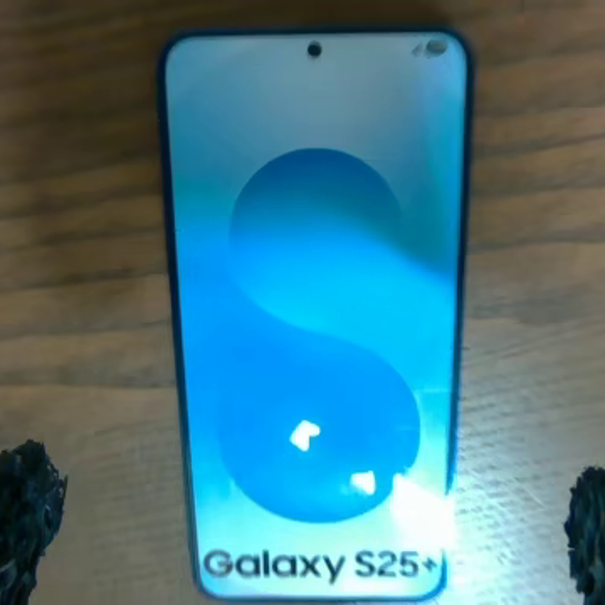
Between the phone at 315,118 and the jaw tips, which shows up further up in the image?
The phone at 315,118.
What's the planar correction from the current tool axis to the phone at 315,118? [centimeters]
Right: 0.1 centimeters, then up: 5.4 centimeters.
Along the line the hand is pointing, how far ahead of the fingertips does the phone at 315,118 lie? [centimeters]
7.0 centimeters.
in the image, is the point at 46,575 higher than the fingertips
No.
